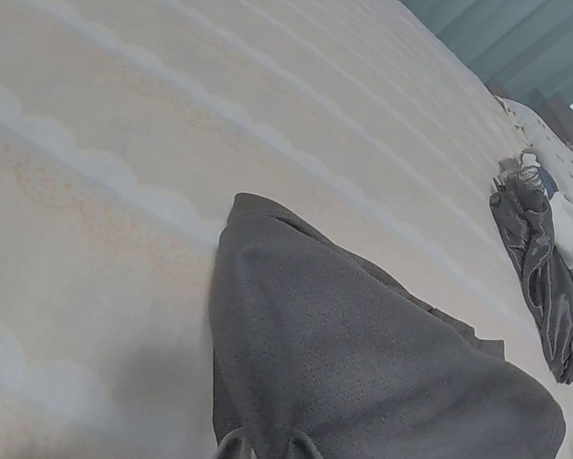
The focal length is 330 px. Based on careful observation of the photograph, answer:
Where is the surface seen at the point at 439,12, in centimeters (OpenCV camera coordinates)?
(65.3, -93.0, 120.1)

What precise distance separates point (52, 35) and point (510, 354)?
1.288 feet

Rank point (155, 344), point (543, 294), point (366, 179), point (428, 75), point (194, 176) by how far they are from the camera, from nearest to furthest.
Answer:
point (155, 344) < point (194, 176) < point (366, 179) < point (543, 294) < point (428, 75)

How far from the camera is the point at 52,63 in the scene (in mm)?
123

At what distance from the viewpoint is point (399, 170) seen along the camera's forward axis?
25.7 centimetres

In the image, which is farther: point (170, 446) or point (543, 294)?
point (543, 294)

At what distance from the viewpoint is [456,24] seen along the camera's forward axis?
4.002 ft

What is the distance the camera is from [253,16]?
253 mm

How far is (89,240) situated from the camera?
0.10 m

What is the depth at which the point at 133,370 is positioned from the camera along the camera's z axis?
0.09 m

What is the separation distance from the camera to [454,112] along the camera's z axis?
19.65 inches

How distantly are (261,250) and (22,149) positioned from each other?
10.0 centimetres

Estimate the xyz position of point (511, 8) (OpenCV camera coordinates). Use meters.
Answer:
(0.954, -0.955, 1.097)

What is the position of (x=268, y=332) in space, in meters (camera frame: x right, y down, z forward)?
(-0.006, 0.036, 0.111)

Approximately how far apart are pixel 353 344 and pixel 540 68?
184.1cm

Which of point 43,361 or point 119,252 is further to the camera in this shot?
point 119,252

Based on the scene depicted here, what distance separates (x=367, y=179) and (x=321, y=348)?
0.13m

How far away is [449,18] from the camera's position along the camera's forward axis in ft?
3.96

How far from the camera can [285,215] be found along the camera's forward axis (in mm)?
150

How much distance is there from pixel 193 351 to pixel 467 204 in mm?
317

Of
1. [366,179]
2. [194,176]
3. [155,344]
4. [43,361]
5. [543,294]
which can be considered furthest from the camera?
[543,294]

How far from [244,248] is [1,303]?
3.35 inches

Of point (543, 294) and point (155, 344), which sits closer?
point (155, 344)
